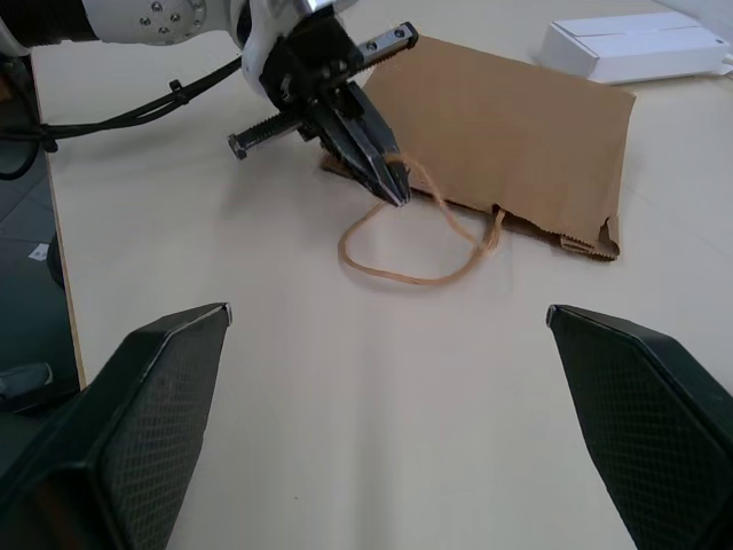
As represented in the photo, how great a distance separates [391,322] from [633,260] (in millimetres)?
163

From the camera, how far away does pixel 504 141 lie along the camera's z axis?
319 mm

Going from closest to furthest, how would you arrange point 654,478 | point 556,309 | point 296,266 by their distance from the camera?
point 654,478 → point 556,309 → point 296,266

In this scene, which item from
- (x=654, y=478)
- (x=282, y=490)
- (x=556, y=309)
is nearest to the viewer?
(x=654, y=478)

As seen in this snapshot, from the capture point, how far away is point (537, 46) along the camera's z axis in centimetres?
50.2

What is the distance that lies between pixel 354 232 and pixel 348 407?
0.369 ft

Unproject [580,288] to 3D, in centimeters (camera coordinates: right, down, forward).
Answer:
(12.8, 0.8, 26.2)

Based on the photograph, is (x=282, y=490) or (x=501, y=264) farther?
(x=501, y=264)

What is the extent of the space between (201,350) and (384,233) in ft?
0.674

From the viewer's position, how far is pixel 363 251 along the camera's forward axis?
0.886ft

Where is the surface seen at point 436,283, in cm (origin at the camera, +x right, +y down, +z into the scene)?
(4.3, 0.6, 25.6)

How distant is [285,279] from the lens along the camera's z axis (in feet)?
0.840

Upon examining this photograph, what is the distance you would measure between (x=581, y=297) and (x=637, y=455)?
20.7 centimetres

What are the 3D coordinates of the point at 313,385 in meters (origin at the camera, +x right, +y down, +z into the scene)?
(-0.023, 0.054, 0.216)

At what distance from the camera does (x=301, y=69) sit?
227 mm

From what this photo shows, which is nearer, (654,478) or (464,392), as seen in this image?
(654,478)

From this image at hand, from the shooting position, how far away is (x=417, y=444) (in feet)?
0.654

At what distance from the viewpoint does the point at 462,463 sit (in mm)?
194

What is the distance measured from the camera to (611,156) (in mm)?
320

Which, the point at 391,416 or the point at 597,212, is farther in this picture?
the point at 597,212

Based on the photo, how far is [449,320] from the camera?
0.242m

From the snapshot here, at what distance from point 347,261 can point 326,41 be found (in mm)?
117

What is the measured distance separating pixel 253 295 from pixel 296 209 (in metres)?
0.072
